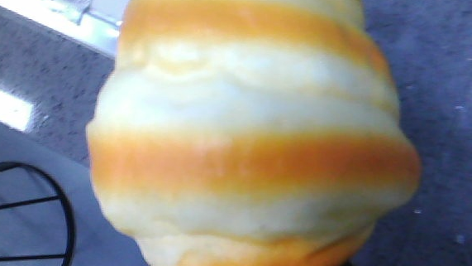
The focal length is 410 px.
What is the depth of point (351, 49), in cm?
8.2
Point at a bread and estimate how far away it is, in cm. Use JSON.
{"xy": [251, 152], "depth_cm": 7.1}
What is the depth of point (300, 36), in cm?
7.7
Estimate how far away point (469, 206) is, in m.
0.222
